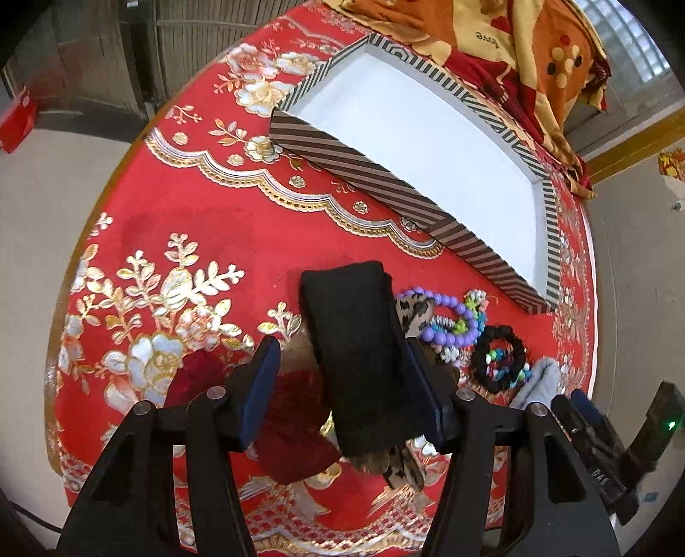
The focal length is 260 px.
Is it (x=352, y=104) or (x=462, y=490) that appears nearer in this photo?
(x=462, y=490)

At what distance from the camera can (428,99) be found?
26.2 cm

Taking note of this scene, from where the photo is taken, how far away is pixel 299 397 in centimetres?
13.3

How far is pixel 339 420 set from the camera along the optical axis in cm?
11.4

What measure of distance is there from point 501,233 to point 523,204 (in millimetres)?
95

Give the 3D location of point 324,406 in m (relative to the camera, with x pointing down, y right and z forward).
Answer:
(0.071, -0.008, 0.138)

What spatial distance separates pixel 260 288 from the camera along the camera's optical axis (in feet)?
0.527

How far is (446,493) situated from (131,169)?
0.759ft

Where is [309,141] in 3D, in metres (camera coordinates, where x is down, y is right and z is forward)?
(-0.097, -0.021, 0.167)

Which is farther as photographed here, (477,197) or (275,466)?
(477,197)

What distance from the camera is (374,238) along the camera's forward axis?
194 millimetres

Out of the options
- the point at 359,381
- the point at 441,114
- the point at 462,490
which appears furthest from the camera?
the point at 441,114

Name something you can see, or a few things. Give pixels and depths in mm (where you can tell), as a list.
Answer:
- black scrunchie-like ring [499, 360]
- dark red velvety cloth [291, 429]: 130 mm

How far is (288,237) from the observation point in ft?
0.567

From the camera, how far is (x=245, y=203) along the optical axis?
0.167m

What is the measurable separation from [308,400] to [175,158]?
185mm

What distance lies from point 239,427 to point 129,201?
0.533 ft

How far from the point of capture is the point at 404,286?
7.67 inches
